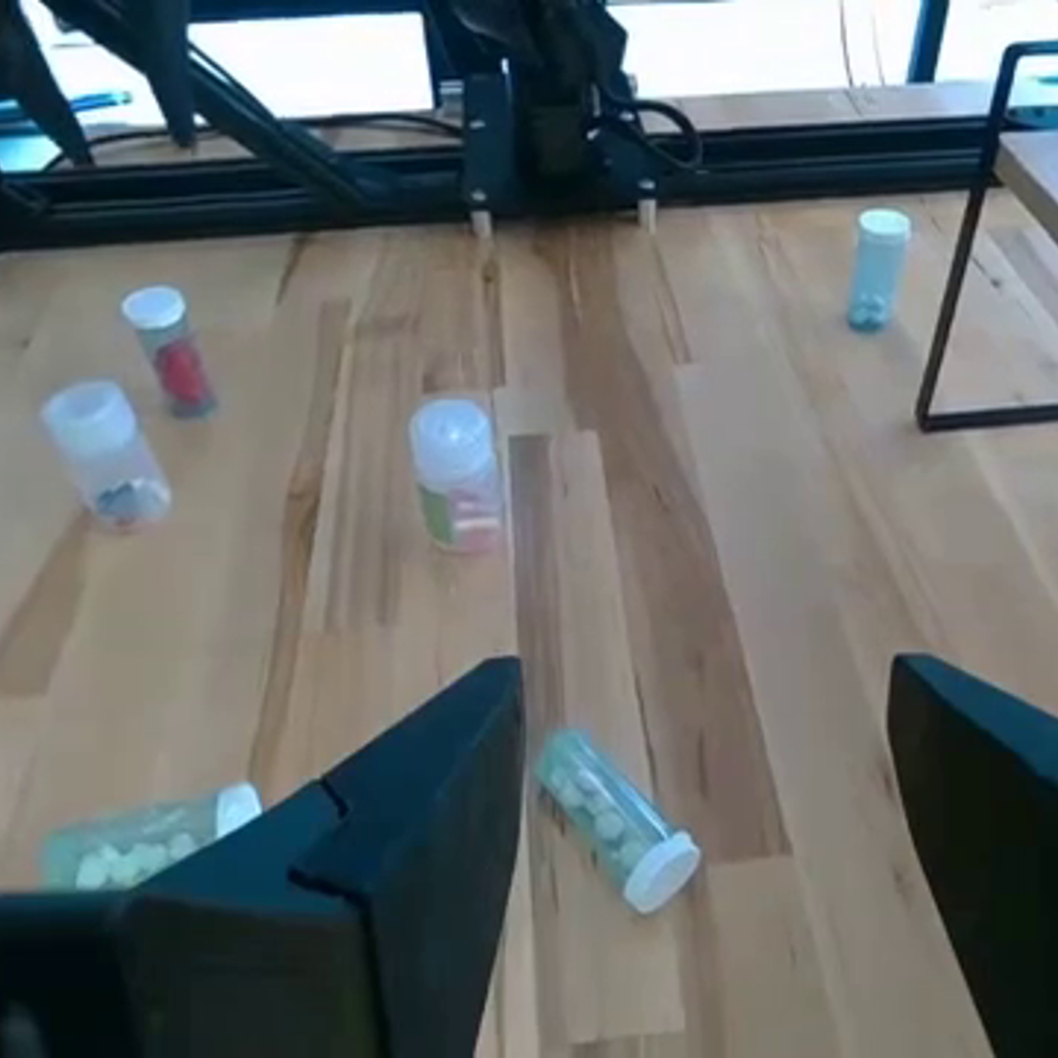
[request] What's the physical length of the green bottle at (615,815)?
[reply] approx. 6.5 cm
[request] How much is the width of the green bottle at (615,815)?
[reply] approx. 2.4 cm
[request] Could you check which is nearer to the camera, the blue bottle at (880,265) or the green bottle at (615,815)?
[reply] the green bottle
